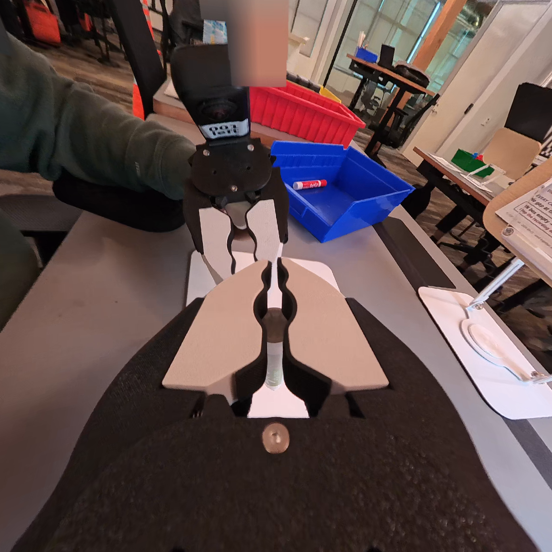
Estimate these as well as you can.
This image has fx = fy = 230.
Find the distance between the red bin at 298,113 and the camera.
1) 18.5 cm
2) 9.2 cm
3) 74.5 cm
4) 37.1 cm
3
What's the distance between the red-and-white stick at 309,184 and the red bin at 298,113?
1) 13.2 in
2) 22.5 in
1
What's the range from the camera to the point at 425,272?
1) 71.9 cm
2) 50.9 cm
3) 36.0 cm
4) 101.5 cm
2
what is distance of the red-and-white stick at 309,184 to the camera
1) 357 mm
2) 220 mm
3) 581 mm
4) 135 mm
3
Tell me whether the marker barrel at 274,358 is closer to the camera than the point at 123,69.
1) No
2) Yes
2
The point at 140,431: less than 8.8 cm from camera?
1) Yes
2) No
1
